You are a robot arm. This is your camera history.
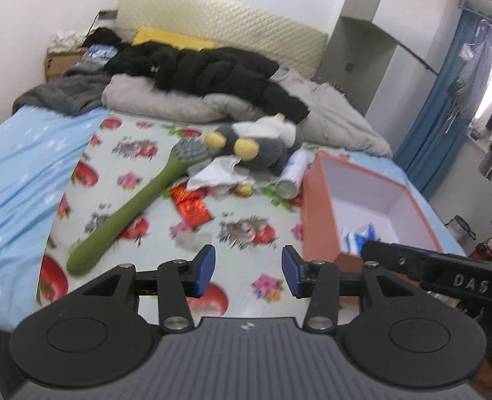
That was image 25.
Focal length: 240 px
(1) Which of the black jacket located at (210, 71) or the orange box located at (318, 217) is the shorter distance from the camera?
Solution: The orange box
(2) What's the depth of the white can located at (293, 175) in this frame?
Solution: 23.2 inches
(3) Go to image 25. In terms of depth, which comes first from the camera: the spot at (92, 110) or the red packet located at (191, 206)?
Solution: The red packet located at (191, 206)
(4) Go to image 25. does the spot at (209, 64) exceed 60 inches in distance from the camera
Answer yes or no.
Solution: No
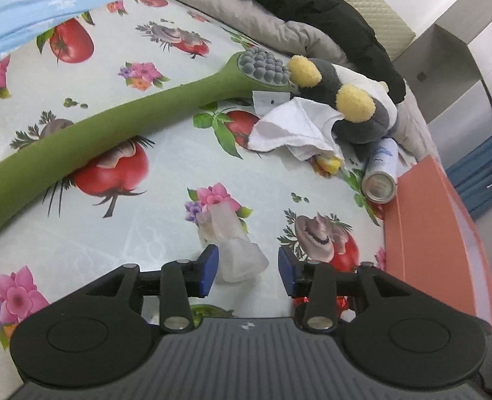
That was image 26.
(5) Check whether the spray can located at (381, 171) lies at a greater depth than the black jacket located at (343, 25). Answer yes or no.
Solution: No
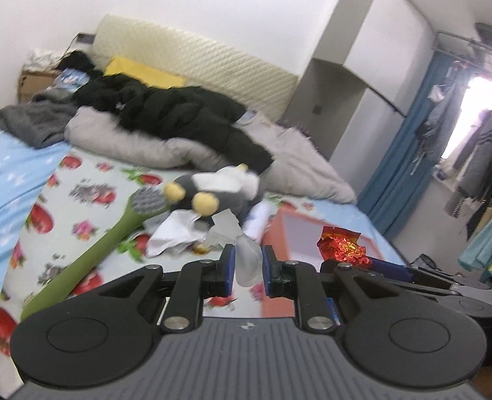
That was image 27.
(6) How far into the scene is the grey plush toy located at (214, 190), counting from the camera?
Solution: 22.4 inches
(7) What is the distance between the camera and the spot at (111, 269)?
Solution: 15.1 inches
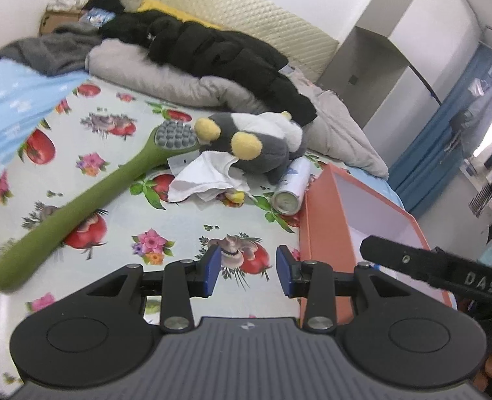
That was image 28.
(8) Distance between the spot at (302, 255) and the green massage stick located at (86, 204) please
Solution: 13.8 inches
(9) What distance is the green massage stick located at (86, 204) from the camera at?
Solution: 10.6 inches
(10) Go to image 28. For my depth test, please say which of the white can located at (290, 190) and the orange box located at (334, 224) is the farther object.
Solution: The white can
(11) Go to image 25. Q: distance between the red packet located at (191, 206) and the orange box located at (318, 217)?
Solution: 9.9 inches
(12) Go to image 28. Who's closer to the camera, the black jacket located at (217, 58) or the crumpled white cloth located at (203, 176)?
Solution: The crumpled white cloth
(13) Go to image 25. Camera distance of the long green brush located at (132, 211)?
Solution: 16.0 inches
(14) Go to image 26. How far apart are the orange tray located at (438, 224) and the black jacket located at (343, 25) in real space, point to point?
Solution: 19.5 inches
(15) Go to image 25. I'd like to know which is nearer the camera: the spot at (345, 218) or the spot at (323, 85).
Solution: The spot at (345, 218)
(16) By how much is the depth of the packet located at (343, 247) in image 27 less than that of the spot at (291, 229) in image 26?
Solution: 1.3 inches
